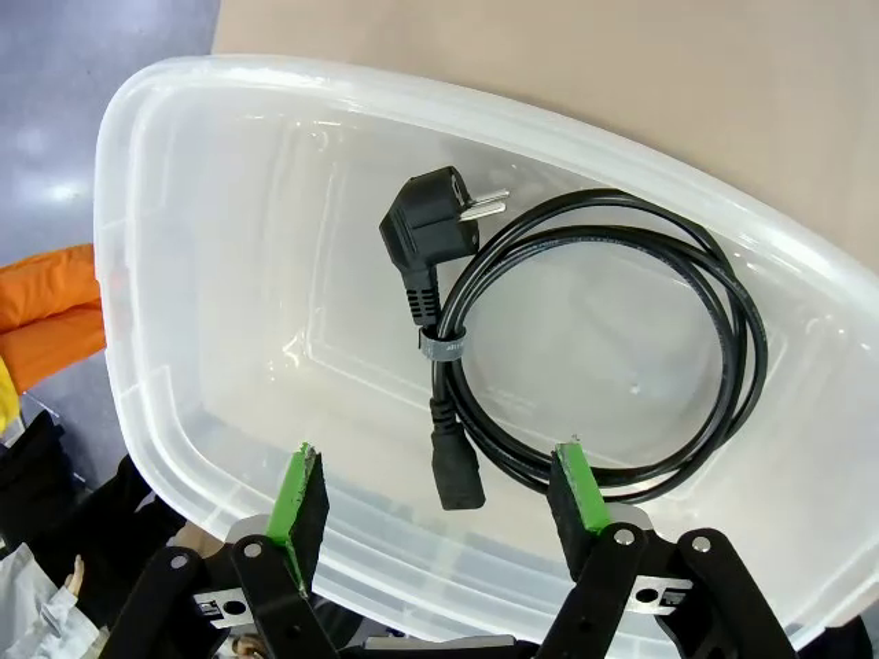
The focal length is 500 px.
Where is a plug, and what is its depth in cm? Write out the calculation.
Position in the image: (429, 229)
Edges: (387, 213), (460, 257)
Size in pixels = √((460 − 387)² + (257 − 213)²) = 85 px
Actual size ≈ 3.4 cm
Distance from the camera = focal length × actual size / size in pixels = 500 × 3.4 / 85 = 20.0 cm
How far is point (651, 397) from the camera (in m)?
0.24
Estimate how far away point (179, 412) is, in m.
0.23
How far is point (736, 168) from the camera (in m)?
0.18
